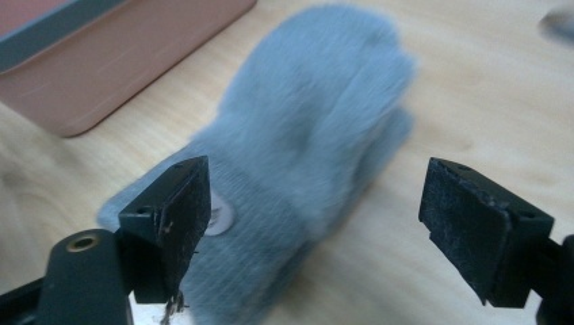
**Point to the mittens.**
(318,122)

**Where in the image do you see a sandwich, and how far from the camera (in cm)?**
I don't see the sandwich anywhere in the frame.

